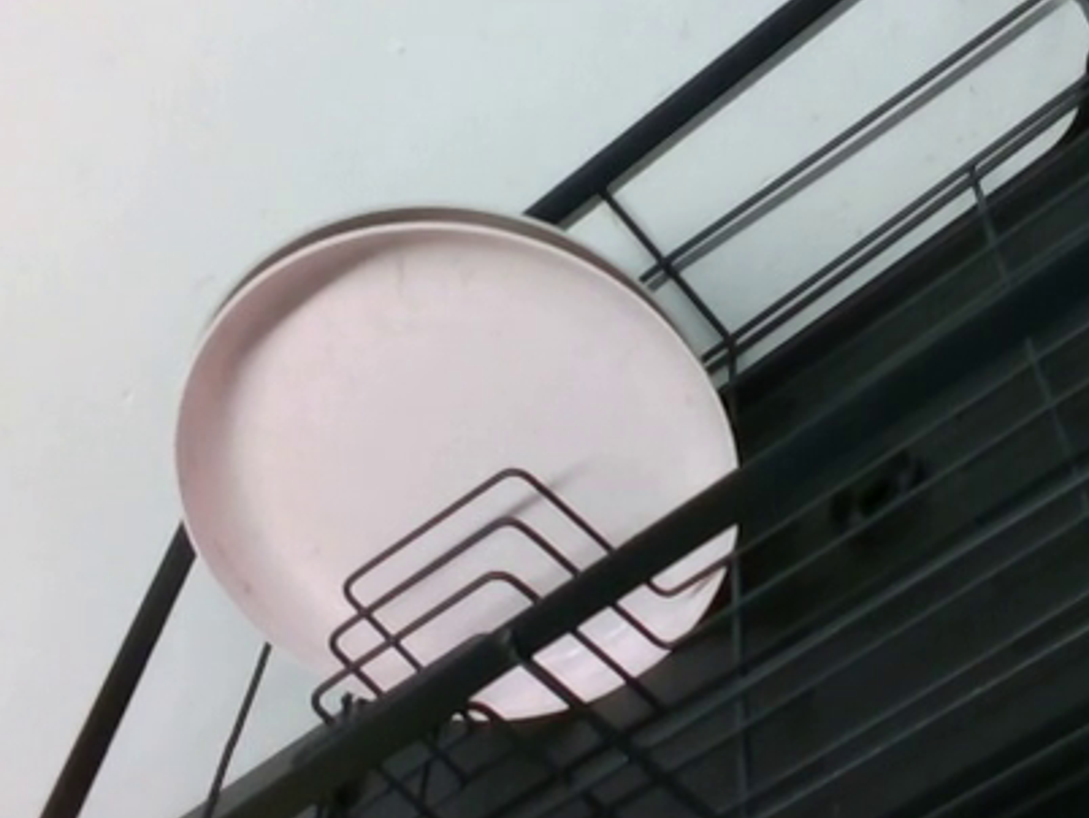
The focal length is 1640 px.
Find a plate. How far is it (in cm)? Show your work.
Position in the image: (437, 402)
Edges: (206, 560), (625, 279)
Apparent span = √((625 - 206)² + (560 - 279)²) = 505 px
Real span ≈ 18.2 cm
Distance from the camera = focal length × real span / apparent span = 1640 × 18.2 / 505 = 59.1 cm
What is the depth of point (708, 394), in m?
0.568
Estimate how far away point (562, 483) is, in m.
0.583
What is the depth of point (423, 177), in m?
0.680
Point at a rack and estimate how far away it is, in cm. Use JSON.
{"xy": [1074, 475], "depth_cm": 51.0}
